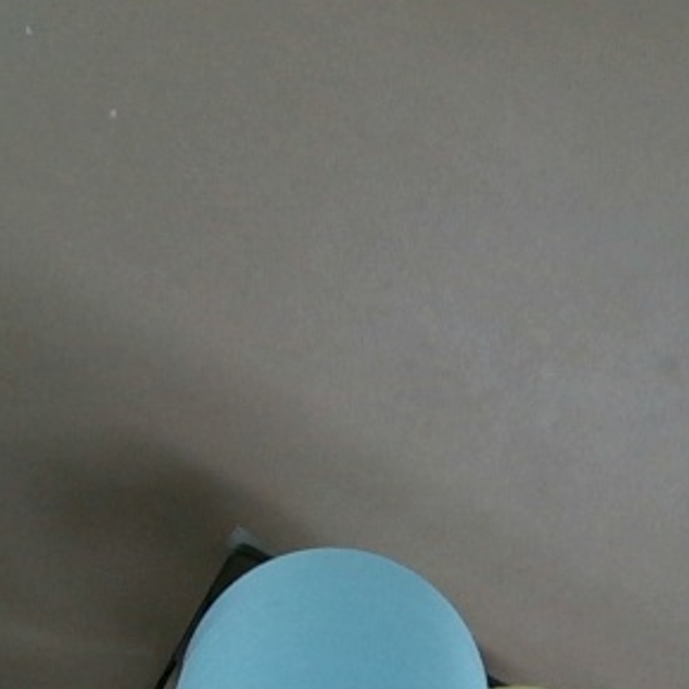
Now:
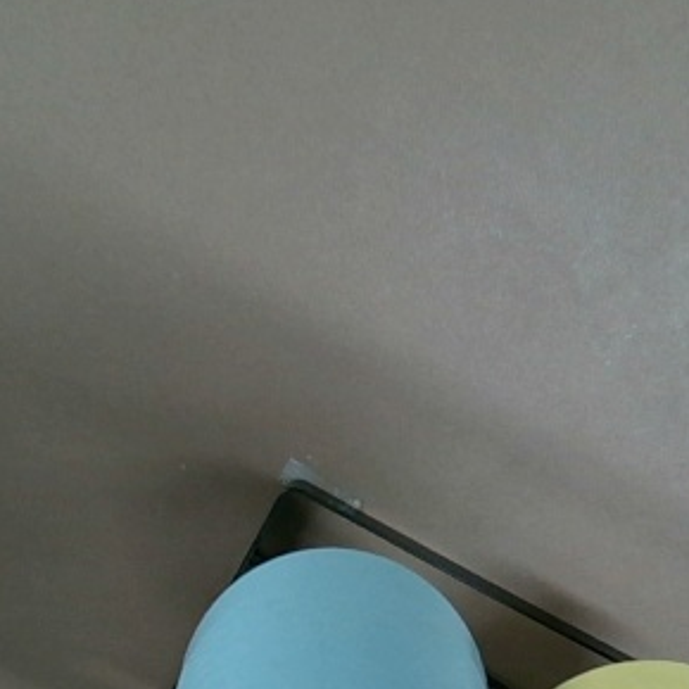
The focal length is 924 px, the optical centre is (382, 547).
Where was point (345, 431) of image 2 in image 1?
[282, 504]
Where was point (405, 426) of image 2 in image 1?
[330, 501]
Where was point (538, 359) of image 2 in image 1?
[436, 450]
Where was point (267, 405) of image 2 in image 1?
[218, 483]
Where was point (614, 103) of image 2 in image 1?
[494, 256]
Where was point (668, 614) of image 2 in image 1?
[541, 652]
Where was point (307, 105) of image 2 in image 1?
[255, 249]
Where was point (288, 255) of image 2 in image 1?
[238, 364]
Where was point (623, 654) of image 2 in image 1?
[506, 685]
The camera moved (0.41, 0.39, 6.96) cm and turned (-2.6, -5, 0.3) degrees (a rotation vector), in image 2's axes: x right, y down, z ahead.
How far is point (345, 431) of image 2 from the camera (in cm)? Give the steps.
In image 1: (282, 504)
Lens distortion: small
With the camera's turn undone = (282, 504) rotated by (2.6, 5, -0.3) degrees = (363, 463)
Shift in y = 463 - 431 = 32 px
Pixels from centre = 463 - 547 = -84 px
Depth = (focal length * move down - pixels from centre * move ahead) / shift = (924 * 0.39 - (-84) * 6.96) / 32 = (360.36 - (-584.64)) / 32 = 945 / 32 = 29.5 cm
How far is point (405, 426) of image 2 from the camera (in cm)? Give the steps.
In image 1: (330, 501)
Lens distortion: small
With the camera's turn undone = (330, 501) rotated by (2.6, 5, -0.3) degrees = (410, 459)
Shift in y = 459 - 426 = 33 px
Pixels from centre = 459 - 547 = -88 px
Depth = (focal length * move down - pixels from centre * move ahead) / shift = (924 * 0.39 - (-88) * 6.96) / 33 = (360.36 - (-612.48)) / 33 = 972.84 / 33 = 29.5 cm
